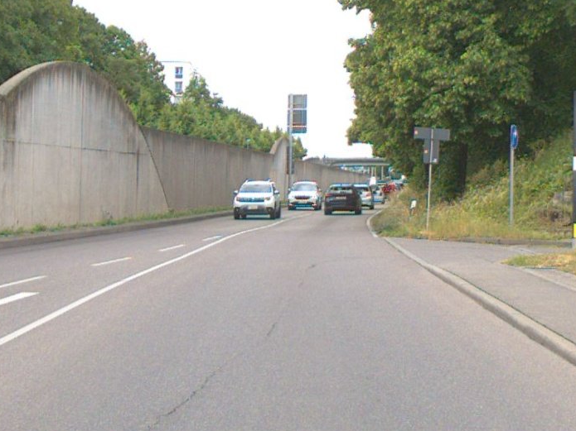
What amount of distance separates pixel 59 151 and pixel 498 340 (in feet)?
86.8

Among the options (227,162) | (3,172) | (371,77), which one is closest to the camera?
(3,172)

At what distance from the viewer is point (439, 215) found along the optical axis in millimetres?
39749

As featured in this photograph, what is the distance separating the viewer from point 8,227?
32931 millimetres

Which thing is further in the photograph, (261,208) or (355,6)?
(261,208)

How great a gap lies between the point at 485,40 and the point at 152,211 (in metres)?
15.4

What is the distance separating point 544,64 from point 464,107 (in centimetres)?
449

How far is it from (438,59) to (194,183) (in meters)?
20.4

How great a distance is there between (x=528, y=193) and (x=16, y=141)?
1487 centimetres

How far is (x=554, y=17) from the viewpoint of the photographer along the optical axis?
41777mm

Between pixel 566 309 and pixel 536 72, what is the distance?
30.7m

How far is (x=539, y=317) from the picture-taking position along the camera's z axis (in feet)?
45.7

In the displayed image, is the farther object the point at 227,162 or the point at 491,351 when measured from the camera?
the point at 227,162

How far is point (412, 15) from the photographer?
44.0m

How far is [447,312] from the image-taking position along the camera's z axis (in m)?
15.3

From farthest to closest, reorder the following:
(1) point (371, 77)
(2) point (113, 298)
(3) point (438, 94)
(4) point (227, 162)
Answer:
(4) point (227, 162), (1) point (371, 77), (3) point (438, 94), (2) point (113, 298)

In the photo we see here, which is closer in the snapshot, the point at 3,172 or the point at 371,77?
the point at 3,172

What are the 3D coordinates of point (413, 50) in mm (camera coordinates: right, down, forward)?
(3917, -4930, 41778)

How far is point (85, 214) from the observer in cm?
4073

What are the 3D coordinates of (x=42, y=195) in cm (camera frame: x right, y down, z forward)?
(-661, -51, 3602)

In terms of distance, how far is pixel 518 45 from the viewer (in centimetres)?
4234

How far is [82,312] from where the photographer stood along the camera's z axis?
15200 mm

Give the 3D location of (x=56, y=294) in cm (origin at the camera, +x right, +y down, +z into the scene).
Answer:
(-303, 98, 1753)
